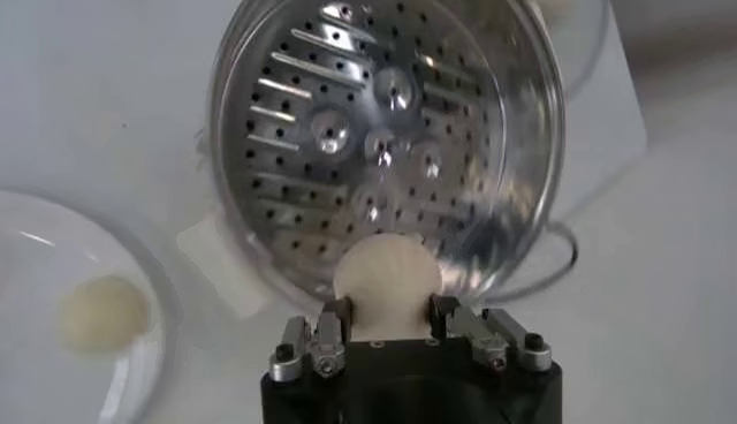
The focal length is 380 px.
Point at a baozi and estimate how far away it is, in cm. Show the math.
Location: (386, 277)
Edges: (334, 286), (440, 286)
Span in pixels = 440 − 334 = 106 px
Physical span ≈ 6.3 cm
Distance = focal length × physical span ÷ span in pixels = 380 × 6.3 ÷ 106 = 22.6 cm
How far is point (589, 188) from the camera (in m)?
0.673
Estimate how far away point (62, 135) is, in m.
0.391
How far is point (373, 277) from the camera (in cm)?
22.2
